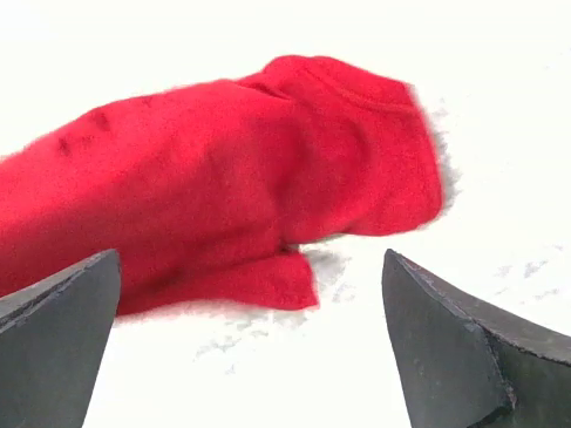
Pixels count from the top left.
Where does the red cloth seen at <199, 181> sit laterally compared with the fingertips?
left 33 mm
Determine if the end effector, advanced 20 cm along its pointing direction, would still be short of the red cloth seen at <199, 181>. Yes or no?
no
